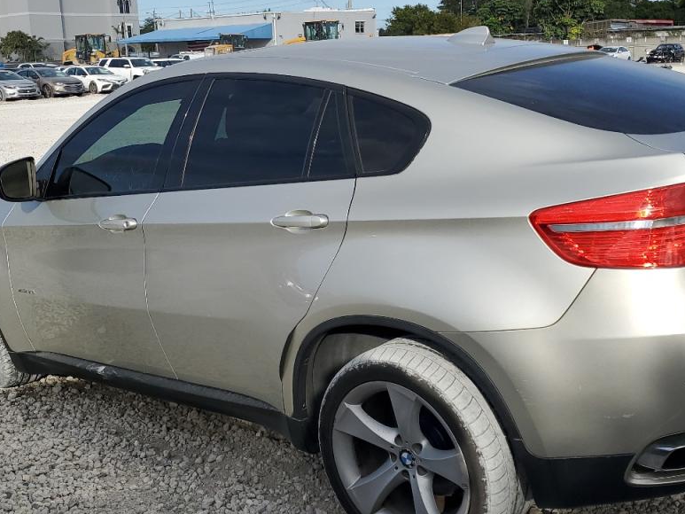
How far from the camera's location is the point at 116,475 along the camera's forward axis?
3836 millimetres

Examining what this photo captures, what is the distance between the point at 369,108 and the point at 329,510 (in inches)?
58.9

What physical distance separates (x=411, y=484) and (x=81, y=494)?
1.51m

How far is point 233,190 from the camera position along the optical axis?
10.8 feet

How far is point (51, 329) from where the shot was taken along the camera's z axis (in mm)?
4128

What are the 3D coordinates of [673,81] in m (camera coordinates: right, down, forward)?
(1.25, -0.66, 3.41)

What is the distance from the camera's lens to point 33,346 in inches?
169

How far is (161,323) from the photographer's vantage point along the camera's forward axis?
3534mm

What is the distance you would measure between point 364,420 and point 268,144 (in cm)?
105

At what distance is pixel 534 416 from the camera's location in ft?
8.45

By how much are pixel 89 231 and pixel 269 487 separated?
4.18ft

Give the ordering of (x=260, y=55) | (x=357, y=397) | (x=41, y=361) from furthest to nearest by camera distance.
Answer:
1. (x=41, y=361)
2. (x=260, y=55)
3. (x=357, y=397)

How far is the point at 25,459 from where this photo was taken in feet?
13.2

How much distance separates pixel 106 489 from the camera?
372cm

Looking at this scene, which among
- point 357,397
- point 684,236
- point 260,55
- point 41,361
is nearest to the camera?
point 684,236

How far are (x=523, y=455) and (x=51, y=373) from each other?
2.50 metres

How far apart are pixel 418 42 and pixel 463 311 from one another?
1447 mm

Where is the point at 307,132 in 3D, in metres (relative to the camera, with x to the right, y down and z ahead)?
(-0.12, -0.43, 3.19)

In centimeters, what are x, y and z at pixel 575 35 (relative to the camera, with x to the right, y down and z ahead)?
(2012, -1915, 7854)

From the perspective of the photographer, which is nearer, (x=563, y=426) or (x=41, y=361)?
(x=563, y=426)

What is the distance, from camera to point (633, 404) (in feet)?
8.06

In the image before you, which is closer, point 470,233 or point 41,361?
point 470,233
